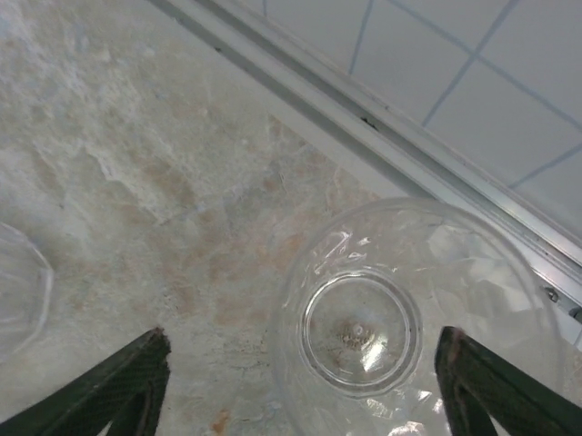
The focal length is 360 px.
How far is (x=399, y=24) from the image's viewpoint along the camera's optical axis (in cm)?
18.7

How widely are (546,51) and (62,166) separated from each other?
0.759 ft

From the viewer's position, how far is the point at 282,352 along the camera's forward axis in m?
0.159

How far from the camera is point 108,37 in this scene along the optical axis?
0.203 metres

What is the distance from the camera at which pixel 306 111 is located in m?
0.200

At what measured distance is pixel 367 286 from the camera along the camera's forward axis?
0.168 meters

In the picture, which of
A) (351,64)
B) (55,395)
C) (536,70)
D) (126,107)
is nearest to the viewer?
(55,395)

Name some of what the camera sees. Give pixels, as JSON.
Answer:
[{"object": "clear cup", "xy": [400, 327]}]

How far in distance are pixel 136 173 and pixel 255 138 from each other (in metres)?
0.063

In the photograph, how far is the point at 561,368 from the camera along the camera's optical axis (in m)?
0.164

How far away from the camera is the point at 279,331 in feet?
0.528

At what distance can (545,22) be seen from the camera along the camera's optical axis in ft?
0.464

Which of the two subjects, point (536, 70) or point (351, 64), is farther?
point (351, 64)

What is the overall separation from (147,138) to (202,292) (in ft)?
0.283

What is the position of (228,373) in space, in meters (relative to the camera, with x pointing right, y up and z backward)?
(-0.029, -0.068, -0.155)

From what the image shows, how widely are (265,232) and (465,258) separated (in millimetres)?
98

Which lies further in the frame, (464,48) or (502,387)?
(464,48)

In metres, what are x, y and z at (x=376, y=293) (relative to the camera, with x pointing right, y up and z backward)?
(0.038, -0.035, -0.167)
